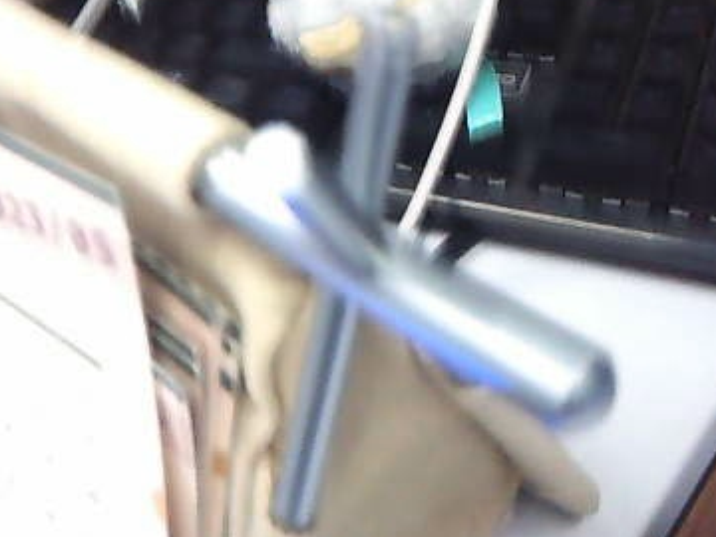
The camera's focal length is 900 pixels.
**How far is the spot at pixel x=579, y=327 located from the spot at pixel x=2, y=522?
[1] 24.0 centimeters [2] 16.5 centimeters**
[2] 16.5 centimeters

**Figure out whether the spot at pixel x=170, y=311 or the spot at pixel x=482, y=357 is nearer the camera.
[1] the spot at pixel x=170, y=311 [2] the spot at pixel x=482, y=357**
[2] the spot at pixel x=482, y=357

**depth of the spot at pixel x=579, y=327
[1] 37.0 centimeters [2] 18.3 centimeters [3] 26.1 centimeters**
[3] 26.1 centimeters

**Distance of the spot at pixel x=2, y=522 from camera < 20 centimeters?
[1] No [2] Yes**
[2] Yes

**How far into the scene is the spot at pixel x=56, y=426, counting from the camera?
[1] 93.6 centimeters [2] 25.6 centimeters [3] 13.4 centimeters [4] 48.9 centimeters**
[3] 13.4 centimeters

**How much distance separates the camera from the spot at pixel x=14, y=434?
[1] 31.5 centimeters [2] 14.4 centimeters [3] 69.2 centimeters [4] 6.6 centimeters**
[2] 14.4 centimeters

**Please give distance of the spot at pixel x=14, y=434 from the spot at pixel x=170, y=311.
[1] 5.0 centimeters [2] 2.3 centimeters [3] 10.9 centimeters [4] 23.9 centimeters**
[1] 5.0 centimeters

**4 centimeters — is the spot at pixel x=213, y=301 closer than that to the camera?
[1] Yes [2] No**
[2] No

